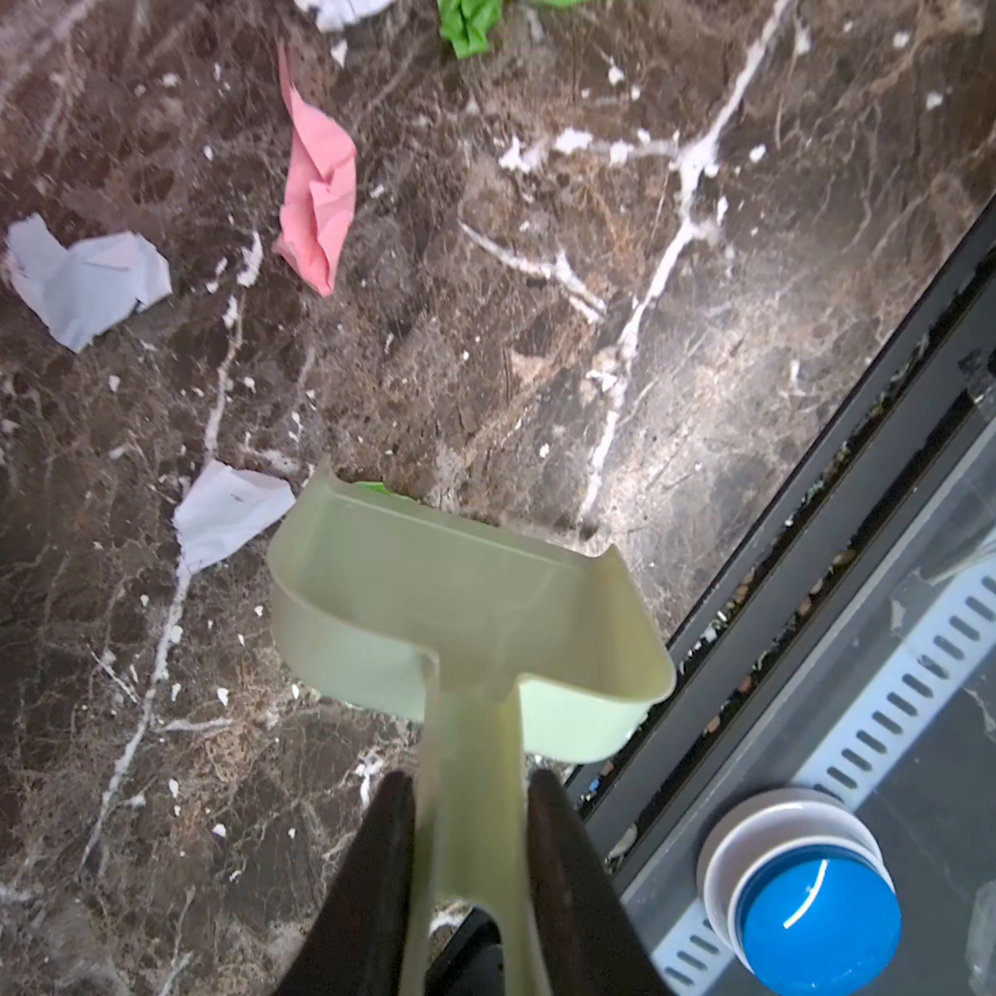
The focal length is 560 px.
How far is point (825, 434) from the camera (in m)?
0.252
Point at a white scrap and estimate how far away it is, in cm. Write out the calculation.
Pixel: (88, 285)
Opposite edges: (31, 308), (122, 232)
Apparent size = √((122 - 31)² + (308 - 232)²) = 119 px
True size ≈ 4.4 cm
Distance from the camera = focal length × true size / apparent size = 560 × 4.4 / 119 = 20.7 cm
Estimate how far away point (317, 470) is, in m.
0.231
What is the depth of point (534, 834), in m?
0.080
